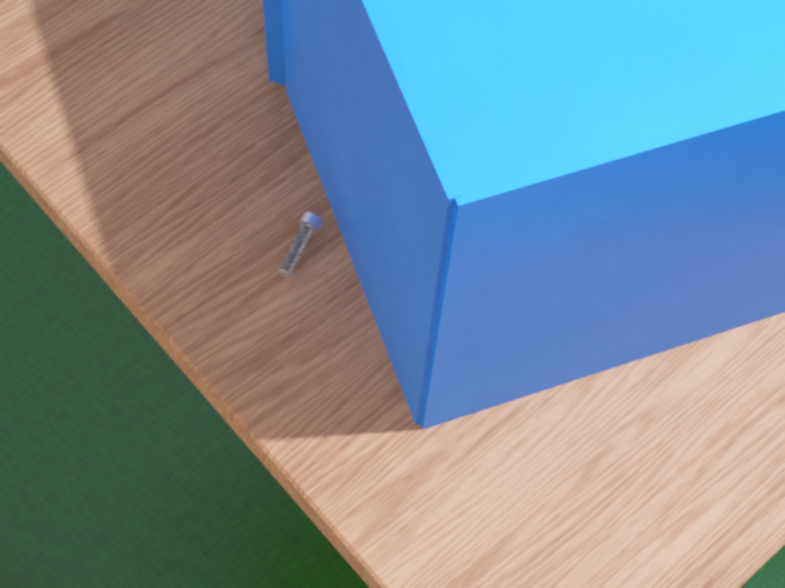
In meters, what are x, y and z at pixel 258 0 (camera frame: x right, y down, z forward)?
(-0.084, -0.185, 0.832)

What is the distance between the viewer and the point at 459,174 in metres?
0.502

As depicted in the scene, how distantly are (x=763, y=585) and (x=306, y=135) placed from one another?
2.571ft

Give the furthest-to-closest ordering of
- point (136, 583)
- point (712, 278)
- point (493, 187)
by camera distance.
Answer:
point (136, 583)
point (712, 278)
point (493, 187)

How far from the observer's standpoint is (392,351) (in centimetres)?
71.1

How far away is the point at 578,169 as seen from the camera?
0.505 metres

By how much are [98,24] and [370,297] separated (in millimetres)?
257

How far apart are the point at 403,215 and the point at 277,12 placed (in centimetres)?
21.2

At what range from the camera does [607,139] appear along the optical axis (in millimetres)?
512

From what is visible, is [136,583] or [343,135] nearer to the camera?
[343,135]

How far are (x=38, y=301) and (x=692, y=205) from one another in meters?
0.998

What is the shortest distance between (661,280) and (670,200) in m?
0.086

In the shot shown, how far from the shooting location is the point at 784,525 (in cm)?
68.9

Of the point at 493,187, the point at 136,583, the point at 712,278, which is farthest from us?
the point at 136,583

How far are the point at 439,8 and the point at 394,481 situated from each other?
0.265 m

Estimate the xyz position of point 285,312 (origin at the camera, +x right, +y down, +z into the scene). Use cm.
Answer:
(-6.0, 1.0, 73.4)

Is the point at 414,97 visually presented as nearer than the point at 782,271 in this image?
Yes

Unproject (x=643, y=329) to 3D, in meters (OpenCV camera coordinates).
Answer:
(0.131, 0.019, 0.689)

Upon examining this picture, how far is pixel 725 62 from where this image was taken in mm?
531

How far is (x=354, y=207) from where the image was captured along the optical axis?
2.270ft

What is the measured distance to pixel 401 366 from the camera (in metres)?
0.695

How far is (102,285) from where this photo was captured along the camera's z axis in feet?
4.716

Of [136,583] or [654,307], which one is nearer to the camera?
[654,307]
